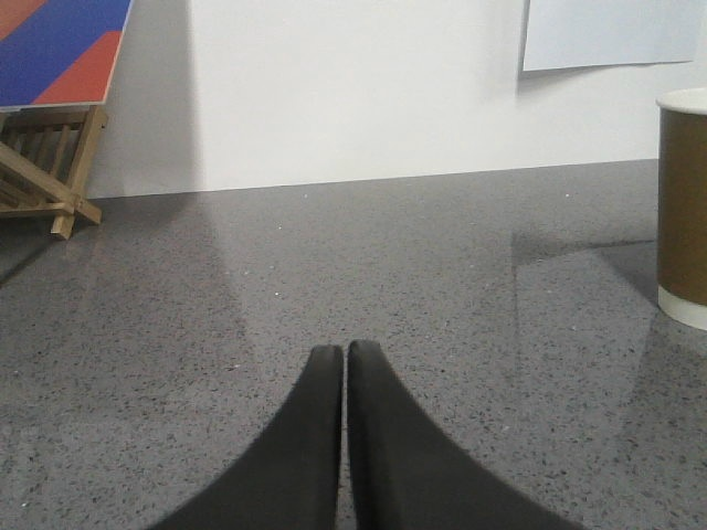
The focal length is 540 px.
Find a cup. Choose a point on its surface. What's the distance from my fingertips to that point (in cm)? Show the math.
Where the fingertips would meet: pixel (342, 379), depth ~ 12.0 cm
Cup: pixel (682, 210), depth ~ 31.5 cm
Ahead = object depth - fingertip depth = 31.5 - 12.0 = 19.5 cm
Right of the fingertips ~ 19.5 cm
Down from the fingertips ~ -4.9 cm
Straight-line distance = sqrt(ahead**2 + right**2 + down**2) = sqrt(19.5**2 + 19.5**2 + (-4.9)**2) = 28.0 cm
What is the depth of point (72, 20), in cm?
47.7
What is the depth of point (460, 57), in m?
0.628
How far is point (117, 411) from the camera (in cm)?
28.2
